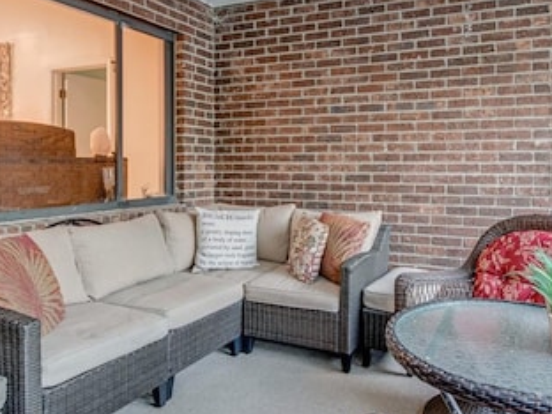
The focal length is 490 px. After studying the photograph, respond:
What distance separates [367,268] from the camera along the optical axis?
3.01 m

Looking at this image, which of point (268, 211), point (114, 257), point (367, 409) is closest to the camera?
point (367, 409)

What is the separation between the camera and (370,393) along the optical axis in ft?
8.61

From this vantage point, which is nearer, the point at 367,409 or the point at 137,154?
the point at 367,409

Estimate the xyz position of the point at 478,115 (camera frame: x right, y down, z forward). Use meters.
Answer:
(1.44, -0.65, 3.25)

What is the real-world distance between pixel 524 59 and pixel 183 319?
2709mm

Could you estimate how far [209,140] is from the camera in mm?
4362

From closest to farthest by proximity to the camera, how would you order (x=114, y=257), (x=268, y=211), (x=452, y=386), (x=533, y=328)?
(x=452, y=386)
(x=533, y=328)
(x=114, y=257)
(x=268, y=211)

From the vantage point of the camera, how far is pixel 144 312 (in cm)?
261

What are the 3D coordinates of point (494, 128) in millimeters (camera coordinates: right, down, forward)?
(1534, -553, 3207)

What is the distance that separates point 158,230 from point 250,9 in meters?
2.06

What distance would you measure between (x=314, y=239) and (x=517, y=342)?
1.71 m

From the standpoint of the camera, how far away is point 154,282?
3.15 metres

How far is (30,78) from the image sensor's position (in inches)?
125

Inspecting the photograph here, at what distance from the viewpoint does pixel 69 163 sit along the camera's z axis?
3.45 metres

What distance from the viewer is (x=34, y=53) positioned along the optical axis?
3191 millimetres

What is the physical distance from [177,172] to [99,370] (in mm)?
2136

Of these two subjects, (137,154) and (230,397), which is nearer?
(230,397)

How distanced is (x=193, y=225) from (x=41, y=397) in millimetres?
1714

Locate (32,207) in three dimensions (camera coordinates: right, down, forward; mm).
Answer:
(-1434, -14, 3114)

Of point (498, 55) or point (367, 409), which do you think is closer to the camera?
point (367, 409)

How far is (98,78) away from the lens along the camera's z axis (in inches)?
143

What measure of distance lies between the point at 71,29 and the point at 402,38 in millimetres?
2345
